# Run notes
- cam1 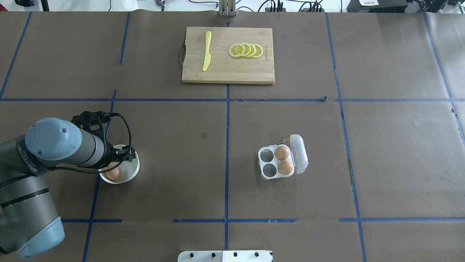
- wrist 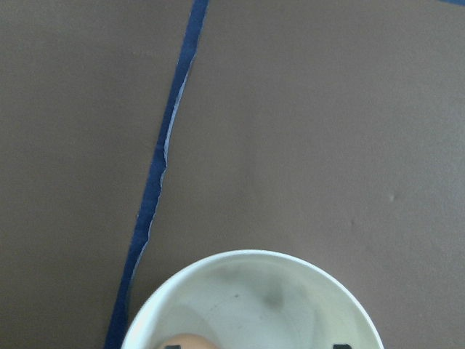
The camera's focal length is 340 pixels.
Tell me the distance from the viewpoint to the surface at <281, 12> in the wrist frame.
Around 21.6 cm
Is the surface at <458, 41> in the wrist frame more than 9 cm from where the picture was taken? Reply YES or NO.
YES
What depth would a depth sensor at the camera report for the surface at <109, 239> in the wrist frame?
Around 20.2 cm
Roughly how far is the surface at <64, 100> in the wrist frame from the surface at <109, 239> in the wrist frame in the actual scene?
Around 9.1 cm
